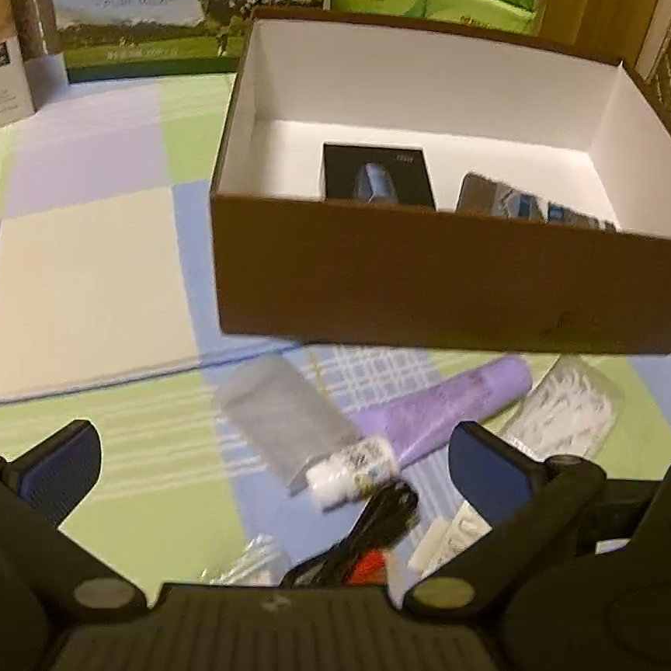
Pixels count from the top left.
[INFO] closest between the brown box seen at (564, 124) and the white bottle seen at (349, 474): The white bottle
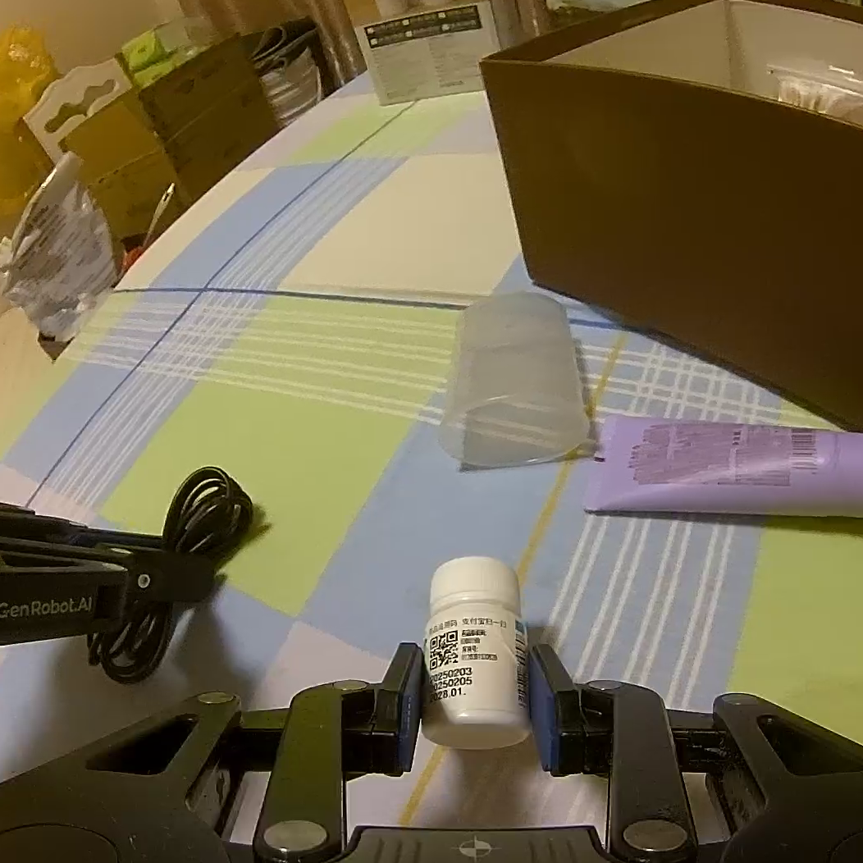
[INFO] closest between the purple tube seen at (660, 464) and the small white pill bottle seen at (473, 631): The small white pill bottle
